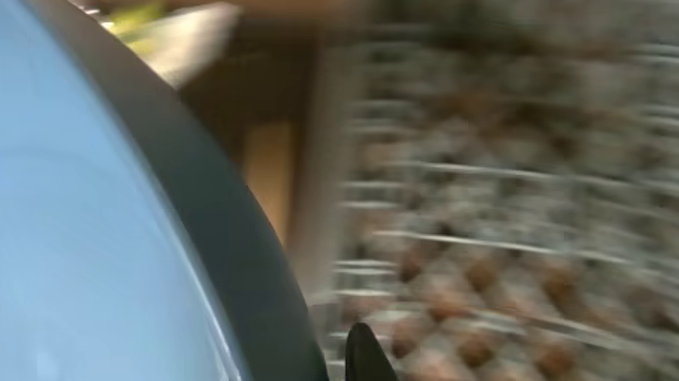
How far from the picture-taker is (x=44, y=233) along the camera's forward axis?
119mm

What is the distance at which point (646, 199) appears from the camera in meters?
0.358

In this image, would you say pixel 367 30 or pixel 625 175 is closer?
pixel 625 175

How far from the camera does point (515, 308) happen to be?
357mm

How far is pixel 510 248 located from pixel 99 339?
0.307m

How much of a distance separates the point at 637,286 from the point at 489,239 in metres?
0.105

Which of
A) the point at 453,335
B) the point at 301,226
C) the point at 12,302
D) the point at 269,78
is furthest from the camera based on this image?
the point at 269,78

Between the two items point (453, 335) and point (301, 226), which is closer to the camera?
point (453, 335)

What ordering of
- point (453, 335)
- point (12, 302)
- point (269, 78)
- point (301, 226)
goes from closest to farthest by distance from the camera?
point (12, 302) < point (453, 335) < point (301, 226) < point (269, 78)

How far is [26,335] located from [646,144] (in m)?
0.400

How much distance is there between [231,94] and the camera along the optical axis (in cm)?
41.6

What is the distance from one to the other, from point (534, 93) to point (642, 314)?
0.581ft

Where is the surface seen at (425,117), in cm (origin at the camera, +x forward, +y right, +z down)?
(38.9, 6.8, -5.8)

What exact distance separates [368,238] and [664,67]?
26.0 cm

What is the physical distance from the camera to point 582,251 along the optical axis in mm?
357

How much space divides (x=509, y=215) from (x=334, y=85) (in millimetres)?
173

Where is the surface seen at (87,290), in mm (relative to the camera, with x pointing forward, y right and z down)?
(118, -63, 25)

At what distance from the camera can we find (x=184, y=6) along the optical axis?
0.441 metres

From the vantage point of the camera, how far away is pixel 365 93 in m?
0.395

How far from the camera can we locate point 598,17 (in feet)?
1.274

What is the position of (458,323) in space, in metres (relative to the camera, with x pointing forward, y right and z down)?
(0.359, 0.087, 0.097)

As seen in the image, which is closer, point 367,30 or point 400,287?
point 400,287

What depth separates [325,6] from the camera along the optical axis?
42.7 cm
